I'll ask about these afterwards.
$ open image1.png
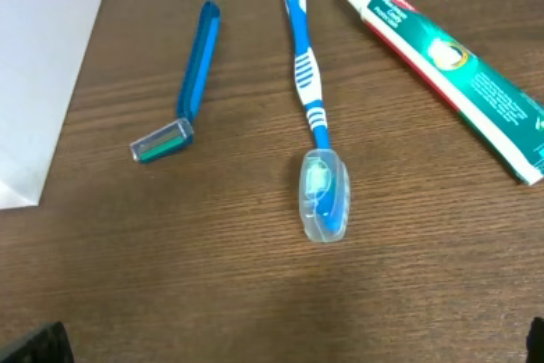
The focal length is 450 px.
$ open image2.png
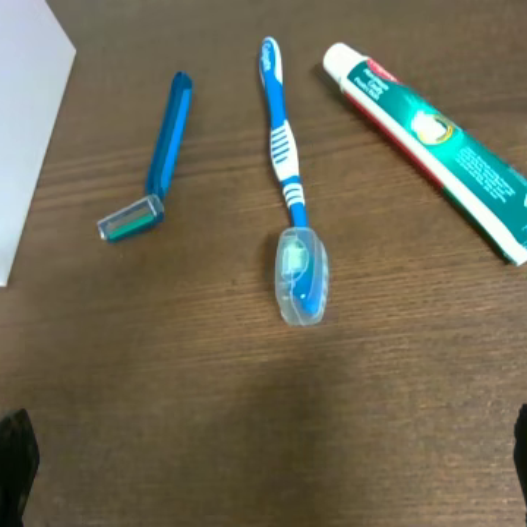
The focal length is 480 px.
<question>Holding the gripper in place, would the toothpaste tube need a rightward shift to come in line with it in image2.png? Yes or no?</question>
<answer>no</answer>
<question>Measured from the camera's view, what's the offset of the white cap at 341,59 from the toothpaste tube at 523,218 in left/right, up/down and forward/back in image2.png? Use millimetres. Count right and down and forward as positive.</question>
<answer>-65, -87, +52</answer>
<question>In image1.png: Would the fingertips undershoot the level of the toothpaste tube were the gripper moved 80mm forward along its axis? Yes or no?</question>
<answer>yes</answer>
